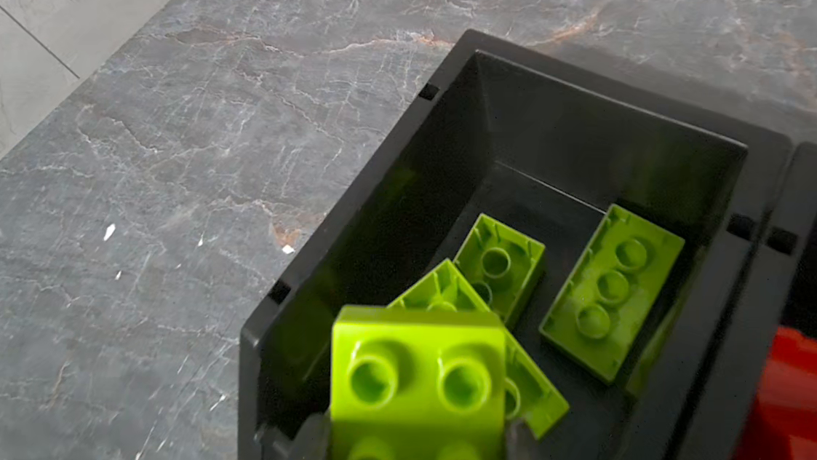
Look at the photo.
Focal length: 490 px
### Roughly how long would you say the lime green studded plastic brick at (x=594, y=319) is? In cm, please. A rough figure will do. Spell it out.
six centimetres

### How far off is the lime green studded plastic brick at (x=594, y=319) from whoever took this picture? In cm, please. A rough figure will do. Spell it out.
twenty centimetres

